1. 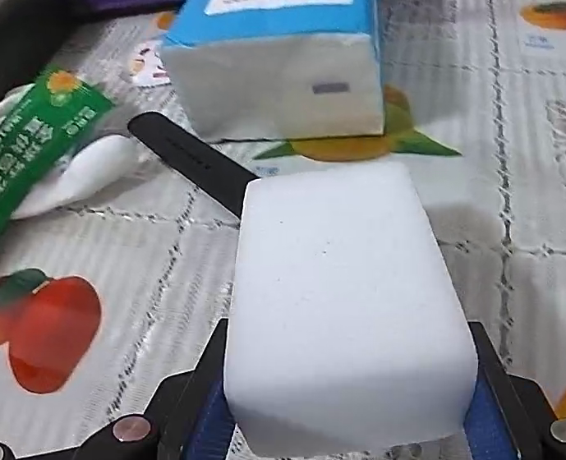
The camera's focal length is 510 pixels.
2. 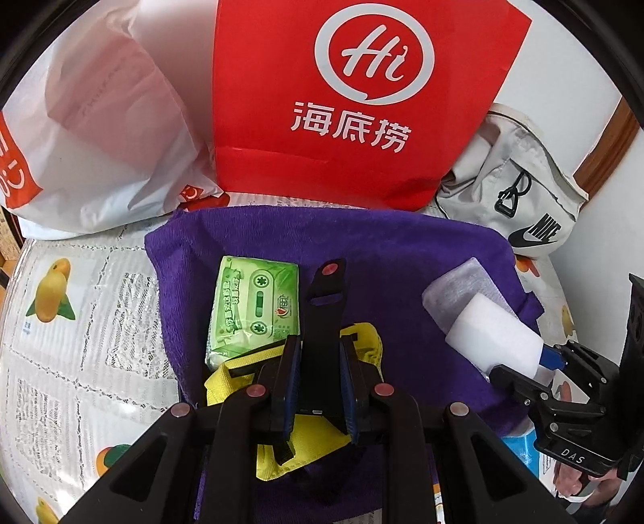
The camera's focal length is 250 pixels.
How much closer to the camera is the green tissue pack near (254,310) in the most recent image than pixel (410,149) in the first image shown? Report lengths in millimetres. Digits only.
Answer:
69
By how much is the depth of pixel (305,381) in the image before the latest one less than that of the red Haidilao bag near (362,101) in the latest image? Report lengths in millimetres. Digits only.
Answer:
55
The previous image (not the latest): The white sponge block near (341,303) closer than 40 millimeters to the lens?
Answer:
no
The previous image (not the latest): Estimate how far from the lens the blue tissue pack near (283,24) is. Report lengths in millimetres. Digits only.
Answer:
188
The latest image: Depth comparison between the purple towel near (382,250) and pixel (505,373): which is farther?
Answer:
purple towel near (382,250)
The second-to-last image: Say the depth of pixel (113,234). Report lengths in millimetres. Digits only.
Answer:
212
